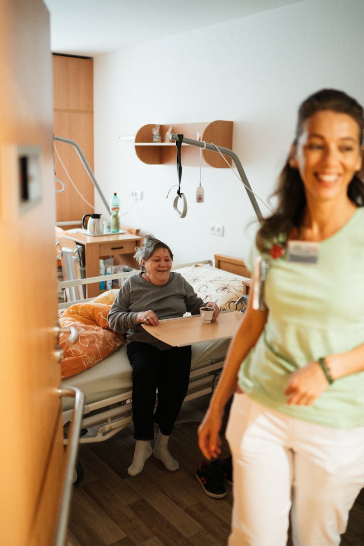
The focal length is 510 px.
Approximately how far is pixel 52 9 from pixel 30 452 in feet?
11.6

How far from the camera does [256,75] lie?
3627mm

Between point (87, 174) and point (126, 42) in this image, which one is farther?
point (87, 174)

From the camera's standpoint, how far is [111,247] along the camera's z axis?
4.61 metres

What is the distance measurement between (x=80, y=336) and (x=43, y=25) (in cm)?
159

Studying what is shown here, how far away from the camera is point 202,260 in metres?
3.91

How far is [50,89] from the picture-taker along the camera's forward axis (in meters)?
1.32

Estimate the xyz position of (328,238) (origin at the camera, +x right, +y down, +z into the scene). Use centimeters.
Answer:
(31, -7, 107)

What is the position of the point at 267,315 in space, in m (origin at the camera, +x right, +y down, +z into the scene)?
(0.21, 0.10, 1.22)

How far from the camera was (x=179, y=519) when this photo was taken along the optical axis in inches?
82.9

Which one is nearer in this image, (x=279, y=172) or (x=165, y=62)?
(x=279, y=172)

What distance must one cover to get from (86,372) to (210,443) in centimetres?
120

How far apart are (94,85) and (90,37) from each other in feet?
3.48

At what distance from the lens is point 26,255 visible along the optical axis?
101 centimetres

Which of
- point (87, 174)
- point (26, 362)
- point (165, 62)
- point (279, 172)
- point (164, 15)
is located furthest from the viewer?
point (87, 174)

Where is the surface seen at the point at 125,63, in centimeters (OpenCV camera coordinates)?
(-56, -210, 508)

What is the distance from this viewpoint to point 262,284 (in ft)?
3.76

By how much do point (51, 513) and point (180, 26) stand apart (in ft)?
12.5

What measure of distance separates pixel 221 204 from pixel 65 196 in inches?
94.4

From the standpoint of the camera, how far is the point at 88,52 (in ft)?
17.5

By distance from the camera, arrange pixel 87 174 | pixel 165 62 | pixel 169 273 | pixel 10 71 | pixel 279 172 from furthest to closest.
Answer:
pixel 87 174 > pixel 165 62 > pixel 169 273 > pixel 279 172 > pixel 10 71

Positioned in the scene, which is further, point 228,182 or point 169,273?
point 228,182

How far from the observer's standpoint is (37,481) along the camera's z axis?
115 centimetres
